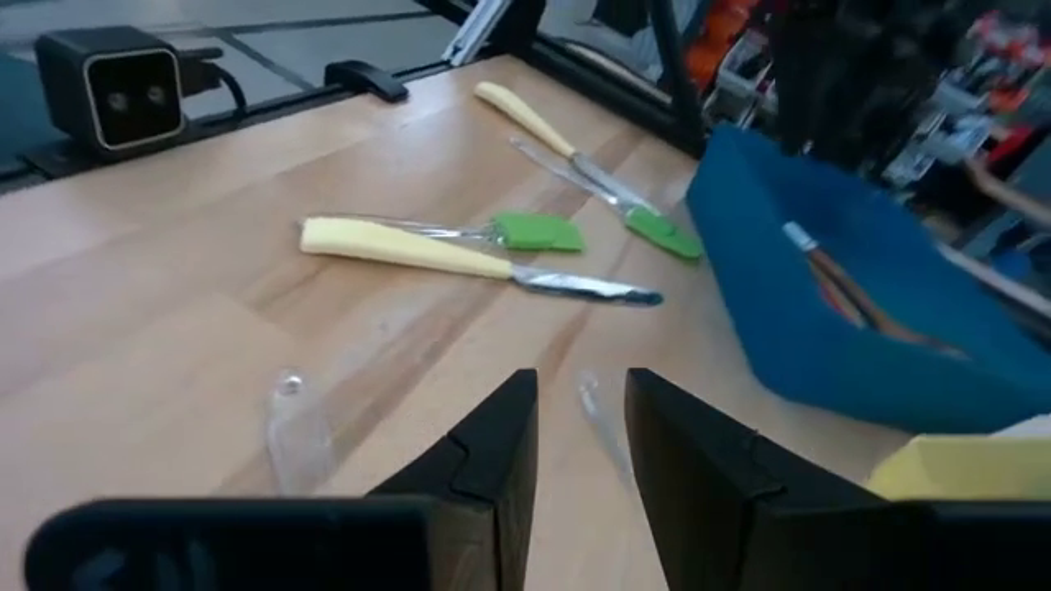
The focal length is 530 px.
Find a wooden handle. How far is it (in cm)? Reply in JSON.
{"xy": [490, 91], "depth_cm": 47.8}
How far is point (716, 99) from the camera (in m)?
2.286
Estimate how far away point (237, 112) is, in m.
0.328
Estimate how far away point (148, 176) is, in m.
0.262
